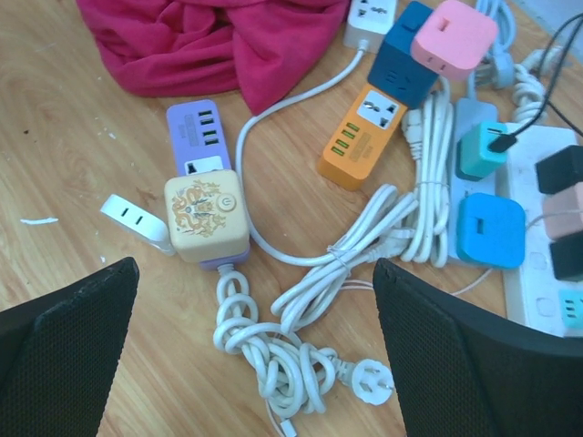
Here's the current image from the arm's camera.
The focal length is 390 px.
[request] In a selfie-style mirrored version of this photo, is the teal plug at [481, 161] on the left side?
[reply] Yes
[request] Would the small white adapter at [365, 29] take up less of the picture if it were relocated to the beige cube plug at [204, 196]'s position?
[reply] No
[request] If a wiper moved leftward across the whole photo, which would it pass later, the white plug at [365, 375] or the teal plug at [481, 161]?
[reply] The white plug
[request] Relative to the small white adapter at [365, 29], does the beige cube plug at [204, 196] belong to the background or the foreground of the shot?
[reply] The foreground
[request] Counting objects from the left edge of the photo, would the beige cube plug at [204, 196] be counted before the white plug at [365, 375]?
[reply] Yes
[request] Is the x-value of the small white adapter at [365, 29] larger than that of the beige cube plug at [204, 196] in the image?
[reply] Yes
